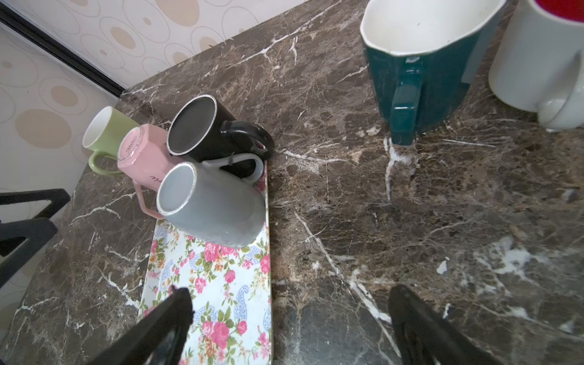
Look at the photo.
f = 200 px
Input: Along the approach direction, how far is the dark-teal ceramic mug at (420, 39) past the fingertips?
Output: Approx. 151mm.
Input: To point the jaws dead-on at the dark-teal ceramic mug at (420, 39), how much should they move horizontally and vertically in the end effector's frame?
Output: Right by 117mm / up by 111mm.
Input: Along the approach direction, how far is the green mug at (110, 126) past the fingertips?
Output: Approx. 301mm.
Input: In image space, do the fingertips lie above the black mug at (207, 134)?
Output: No.
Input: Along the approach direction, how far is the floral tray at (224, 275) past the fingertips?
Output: Approx. 119mm.
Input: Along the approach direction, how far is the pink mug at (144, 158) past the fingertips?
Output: Approx. 171mm.
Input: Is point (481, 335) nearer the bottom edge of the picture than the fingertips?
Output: Yes.
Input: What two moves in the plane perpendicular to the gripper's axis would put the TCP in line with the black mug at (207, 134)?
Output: Left by 87mm / up by 30mm.
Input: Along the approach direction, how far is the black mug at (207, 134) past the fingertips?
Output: Approx. 154mm.
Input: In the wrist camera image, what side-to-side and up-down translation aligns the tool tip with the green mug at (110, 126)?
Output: Left by 314mm / up by 7mm.
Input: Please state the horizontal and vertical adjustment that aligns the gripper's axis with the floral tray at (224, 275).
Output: Left by 84mm / down by 129mm.
